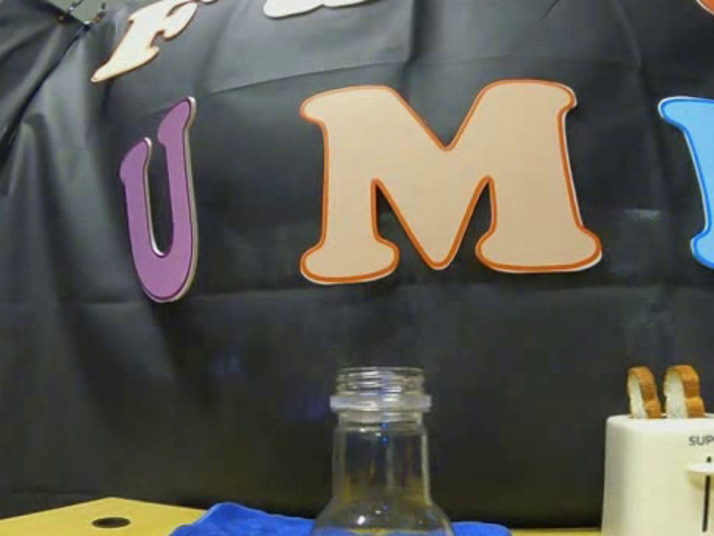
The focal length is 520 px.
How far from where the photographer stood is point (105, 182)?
910 mm

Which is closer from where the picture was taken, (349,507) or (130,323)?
(349,507)

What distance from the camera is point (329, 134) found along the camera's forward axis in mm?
757

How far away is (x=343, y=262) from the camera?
692mm

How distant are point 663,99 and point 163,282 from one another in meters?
0.834

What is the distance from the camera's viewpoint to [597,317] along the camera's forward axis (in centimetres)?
57.9

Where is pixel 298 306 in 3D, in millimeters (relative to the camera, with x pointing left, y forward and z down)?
(82, 702, 59)

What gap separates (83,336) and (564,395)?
81.6 cm

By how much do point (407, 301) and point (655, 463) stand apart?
15.54 inches

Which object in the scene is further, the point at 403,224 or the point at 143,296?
the point at 143,296

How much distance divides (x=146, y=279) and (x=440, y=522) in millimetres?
728

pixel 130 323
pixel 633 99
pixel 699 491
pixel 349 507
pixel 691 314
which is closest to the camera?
pixel 349 507

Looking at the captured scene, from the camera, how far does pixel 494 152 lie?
2.216 feet

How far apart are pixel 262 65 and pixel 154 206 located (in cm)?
34.2

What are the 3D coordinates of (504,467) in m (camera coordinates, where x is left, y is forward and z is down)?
(-0.189, 0.572, 0.285)

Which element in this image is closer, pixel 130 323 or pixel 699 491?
pixel 699 491

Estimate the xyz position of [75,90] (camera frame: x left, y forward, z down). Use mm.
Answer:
(708, 1065, -563)

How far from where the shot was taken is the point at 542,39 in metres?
0.727

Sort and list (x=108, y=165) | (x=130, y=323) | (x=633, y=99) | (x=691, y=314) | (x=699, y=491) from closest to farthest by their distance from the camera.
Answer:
1. (x=699, y=491)
2. (x=691, y=314)
3. (x=633, y=99)
4. (x=130, y=323)
5. (x=108, y=165)

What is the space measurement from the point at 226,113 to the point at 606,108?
1.995ft

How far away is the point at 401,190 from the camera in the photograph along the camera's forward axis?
0.696 m

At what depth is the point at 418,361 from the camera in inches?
24.96

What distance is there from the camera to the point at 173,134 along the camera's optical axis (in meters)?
0.737
